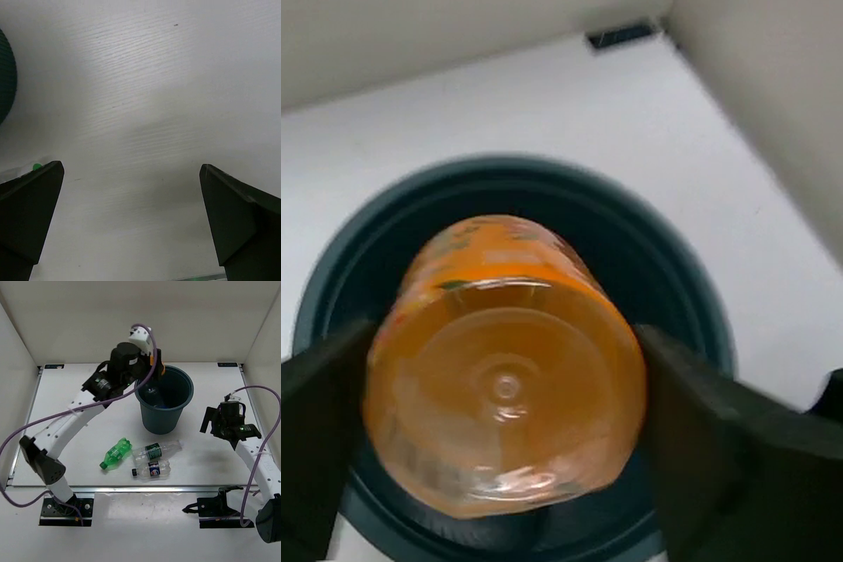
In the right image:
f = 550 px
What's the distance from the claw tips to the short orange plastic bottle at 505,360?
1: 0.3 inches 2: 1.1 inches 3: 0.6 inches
2
